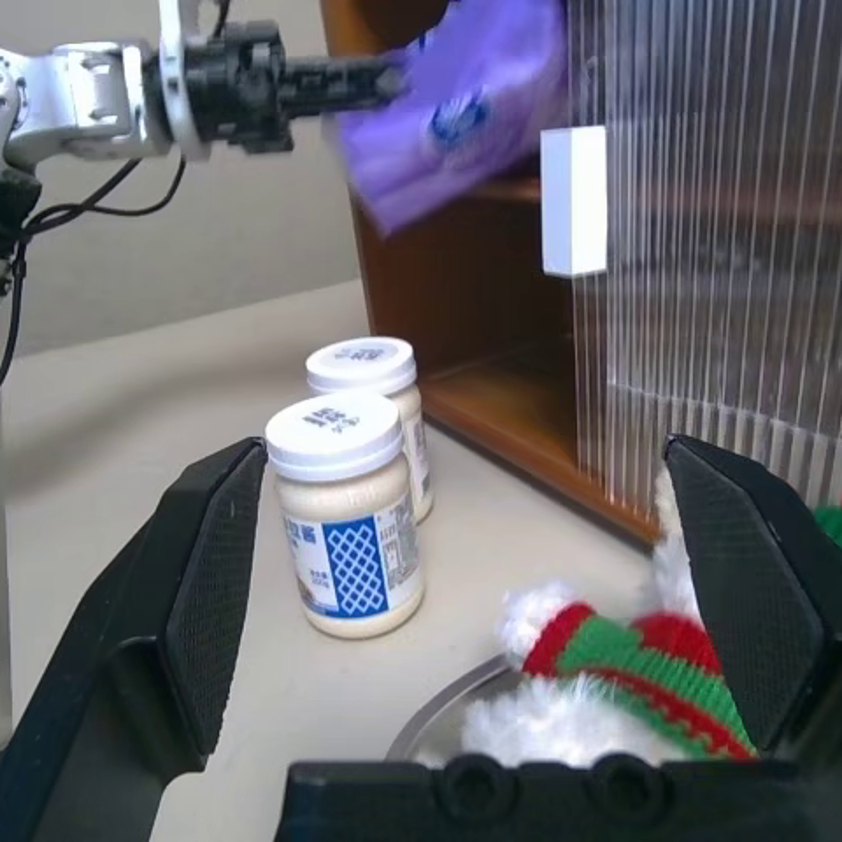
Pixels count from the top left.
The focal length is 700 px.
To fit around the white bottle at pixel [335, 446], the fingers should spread fifty-two millimetres.
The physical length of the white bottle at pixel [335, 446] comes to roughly one hundred seven millimetres.
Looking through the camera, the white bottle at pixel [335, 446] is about two hundred seventy-one millimetres away.
